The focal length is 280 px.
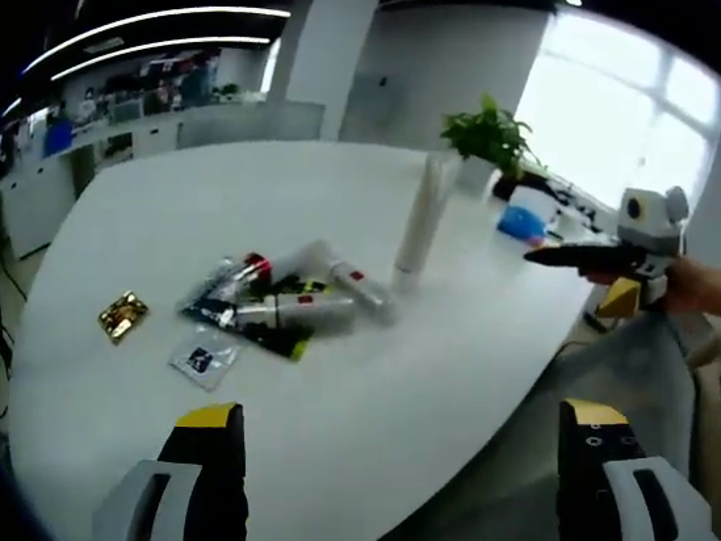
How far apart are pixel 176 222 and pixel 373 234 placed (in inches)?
14.06

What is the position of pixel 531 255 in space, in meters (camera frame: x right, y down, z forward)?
(0.195, -0.020, 0.277)

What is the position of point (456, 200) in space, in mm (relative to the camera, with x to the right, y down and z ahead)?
(281, -213, 779)

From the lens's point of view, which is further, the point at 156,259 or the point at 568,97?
the point at 568,97

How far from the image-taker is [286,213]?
492mm

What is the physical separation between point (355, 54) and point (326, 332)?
2.929 m

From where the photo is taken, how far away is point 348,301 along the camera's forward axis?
0.944 ft

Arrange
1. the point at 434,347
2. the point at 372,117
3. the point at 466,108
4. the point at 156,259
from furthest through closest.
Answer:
the point at 372,117 > the point at 466,108 > the point at 156,259 > the point at 434,347

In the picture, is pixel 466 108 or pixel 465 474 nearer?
pixel 465 474

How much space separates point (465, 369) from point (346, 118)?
3621 mm

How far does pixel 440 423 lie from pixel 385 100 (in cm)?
326.4

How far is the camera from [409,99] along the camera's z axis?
8.283ft

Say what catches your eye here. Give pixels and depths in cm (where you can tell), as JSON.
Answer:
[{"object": "grey chair", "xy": [628, 359]}, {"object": "gold sachet", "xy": [122, 315]}, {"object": "white table", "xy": [378, 385], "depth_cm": 24.3}, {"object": "tall white tube", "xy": [418, 225], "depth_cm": 31.6}, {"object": "small pale sachet", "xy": [204, 356], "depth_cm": 22.6}, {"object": "potted plant", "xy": [486, 135], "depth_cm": 85.6}]

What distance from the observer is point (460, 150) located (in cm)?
90.0

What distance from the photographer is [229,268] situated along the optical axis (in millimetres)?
334

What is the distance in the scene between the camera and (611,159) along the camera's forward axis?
134.2 centimetres

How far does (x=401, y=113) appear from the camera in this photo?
2650 mm

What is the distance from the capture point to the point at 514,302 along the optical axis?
0.395 meters
